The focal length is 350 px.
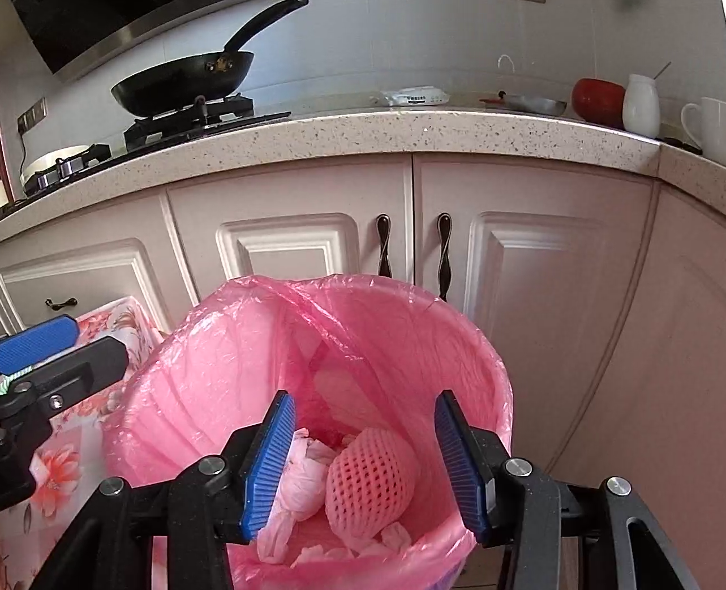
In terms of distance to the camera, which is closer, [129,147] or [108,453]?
[108,453]

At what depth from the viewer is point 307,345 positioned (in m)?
0.303

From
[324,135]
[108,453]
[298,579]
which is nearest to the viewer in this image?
[298,579]

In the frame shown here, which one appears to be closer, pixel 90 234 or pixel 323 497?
pixel 323 497

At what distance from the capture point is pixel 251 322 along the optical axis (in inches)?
10.87

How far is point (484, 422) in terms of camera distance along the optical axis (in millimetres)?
173

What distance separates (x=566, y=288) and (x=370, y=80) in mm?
680

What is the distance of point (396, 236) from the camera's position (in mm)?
369

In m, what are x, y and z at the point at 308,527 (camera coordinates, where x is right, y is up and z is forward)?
(-0.052, -0.221, 0.277)

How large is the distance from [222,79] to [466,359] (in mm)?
607

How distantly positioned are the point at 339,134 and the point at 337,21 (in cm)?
65.5

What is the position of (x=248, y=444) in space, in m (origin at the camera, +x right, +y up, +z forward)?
(-0.033, -0.042, 0.089)

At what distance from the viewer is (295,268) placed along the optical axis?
0.404m

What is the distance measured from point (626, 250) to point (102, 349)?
484 millimetres

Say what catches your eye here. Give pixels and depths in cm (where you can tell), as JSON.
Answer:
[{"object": "pink bag", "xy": [225, 360], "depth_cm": 26.7}, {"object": "pink foam net", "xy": [369, 476]}, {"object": "floral cloth", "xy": [55, 462]}]

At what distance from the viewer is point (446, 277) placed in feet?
1.232

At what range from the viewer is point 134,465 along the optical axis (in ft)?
0.461

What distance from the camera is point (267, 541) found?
0.255 m
